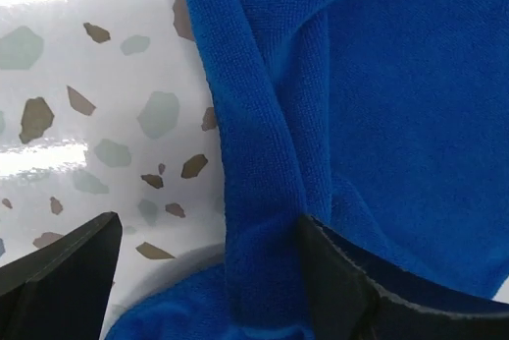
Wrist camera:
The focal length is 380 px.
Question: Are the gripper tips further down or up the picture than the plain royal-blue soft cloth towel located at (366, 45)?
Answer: down

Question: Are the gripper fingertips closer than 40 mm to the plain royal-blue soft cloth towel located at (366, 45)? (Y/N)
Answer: N

